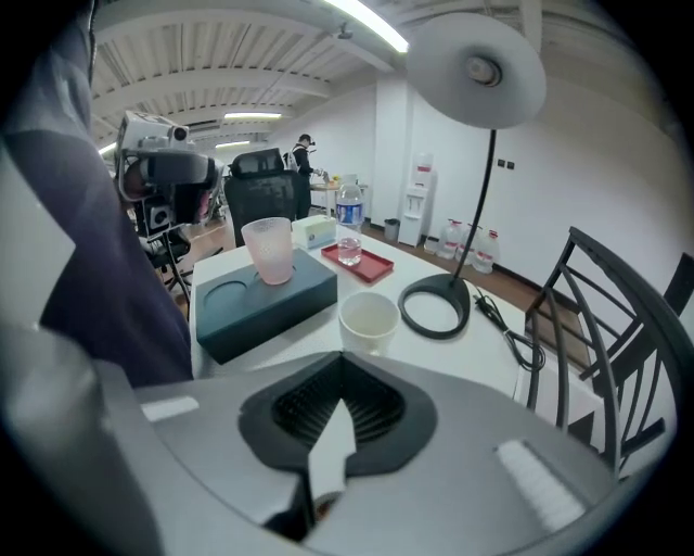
### Could you tell me the width of the translucent pink cup at (269, 251)? Report lengths in m.
0.069 m.

### Find the distance between the dark teal holder block and the camera. Report lengths in m.
0.250 m.

### what depth is the white cup at (369, 323) at
Report lengths in m.
0.253 m.

